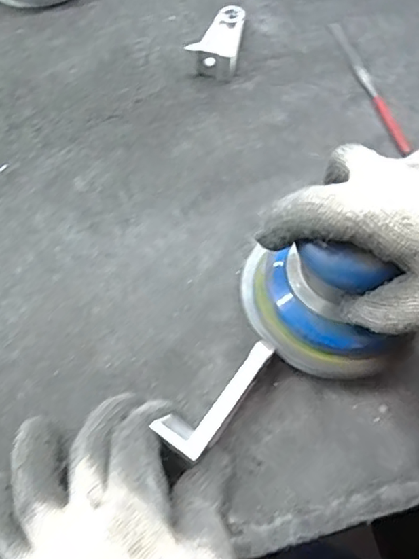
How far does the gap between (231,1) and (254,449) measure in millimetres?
443

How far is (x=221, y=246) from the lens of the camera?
16.05 inches

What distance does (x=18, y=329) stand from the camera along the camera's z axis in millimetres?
375

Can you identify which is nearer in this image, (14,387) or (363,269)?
(363,269)

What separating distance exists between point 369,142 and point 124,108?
222 millimetres

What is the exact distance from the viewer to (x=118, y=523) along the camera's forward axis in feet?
0.849

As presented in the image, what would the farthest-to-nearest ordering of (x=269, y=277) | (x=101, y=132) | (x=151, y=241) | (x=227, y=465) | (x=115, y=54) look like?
1. (x=115, y=54)
2. (x=101, y=132)
3. (x=151, y=241)
4. (x=269, y=277)
5. (x=227, y=465)

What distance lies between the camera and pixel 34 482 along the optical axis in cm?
29.8

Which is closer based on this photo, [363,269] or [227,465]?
[363,269]

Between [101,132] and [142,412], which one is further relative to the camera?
[101,132]

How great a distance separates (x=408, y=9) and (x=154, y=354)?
1.487 ft

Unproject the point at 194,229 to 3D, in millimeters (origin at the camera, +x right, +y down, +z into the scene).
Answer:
(-12, -40, 414)

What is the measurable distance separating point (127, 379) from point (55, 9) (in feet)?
1.332

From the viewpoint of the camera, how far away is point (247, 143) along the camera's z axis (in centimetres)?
45.0

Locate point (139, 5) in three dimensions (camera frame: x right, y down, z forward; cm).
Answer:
(-7.5, -29.2, 53.3)

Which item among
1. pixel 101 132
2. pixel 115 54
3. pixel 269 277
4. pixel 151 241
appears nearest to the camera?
pixel 269 277

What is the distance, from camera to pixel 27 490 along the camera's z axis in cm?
29.3

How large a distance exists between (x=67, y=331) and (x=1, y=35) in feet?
1.098

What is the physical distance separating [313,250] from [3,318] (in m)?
0.225

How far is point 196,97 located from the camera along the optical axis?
1.564ft

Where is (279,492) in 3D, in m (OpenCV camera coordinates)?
(0.041, 0.126, 0.333)

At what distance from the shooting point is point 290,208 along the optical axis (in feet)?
0.944

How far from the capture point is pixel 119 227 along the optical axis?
414 mm
